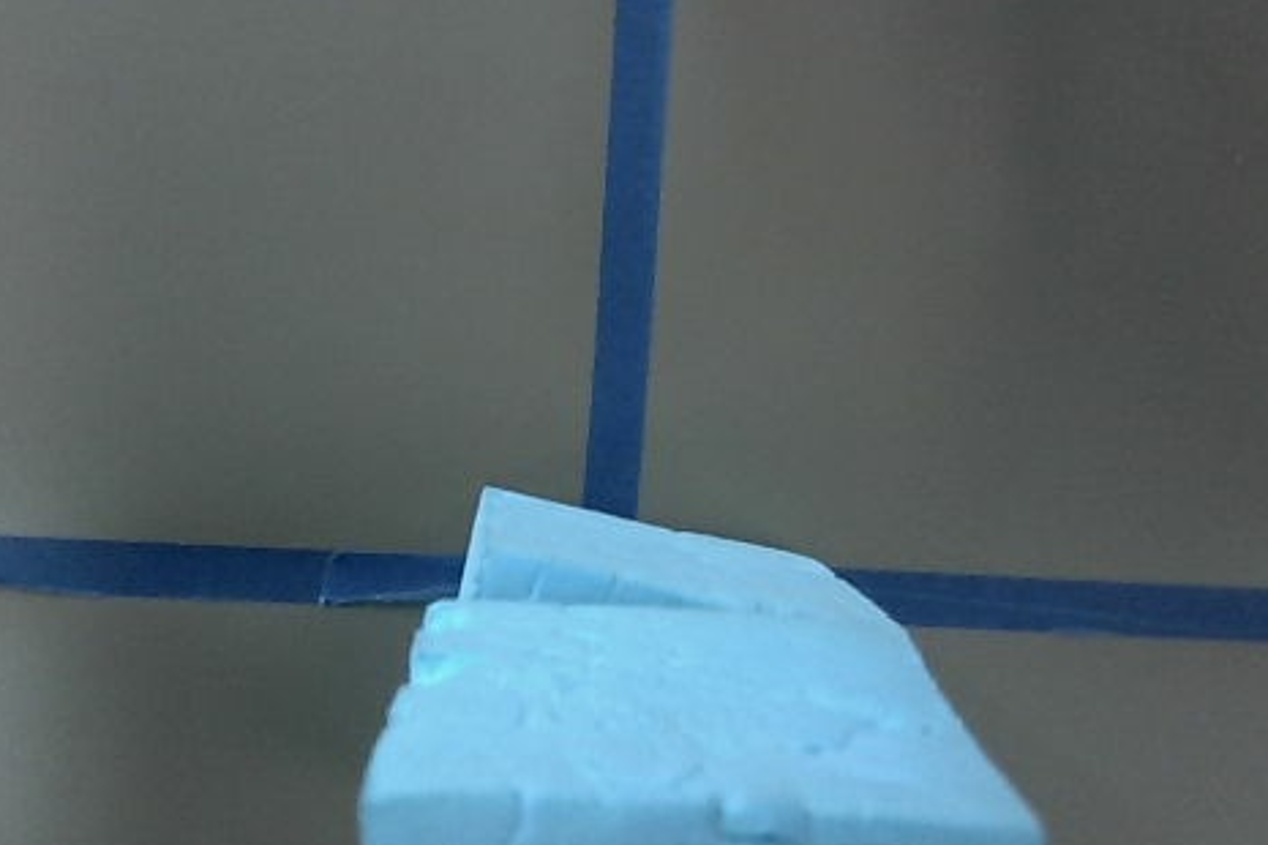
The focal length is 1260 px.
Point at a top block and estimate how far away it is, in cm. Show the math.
Position in the image: (702, 843)
Opposite edges: (366, 774), (999, 774)
Span in the image = 999 - 366 = 633 px
Physical span ≈ 6.7 cm
Distance from the camera = focal length × physical span / span in the image = 1260 × 6.7 / 633 = 13.3 cm
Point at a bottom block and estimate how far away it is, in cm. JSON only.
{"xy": [631, 560], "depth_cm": 20.6}
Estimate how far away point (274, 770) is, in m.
0.226
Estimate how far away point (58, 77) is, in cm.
22.2
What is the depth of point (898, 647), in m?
0.189
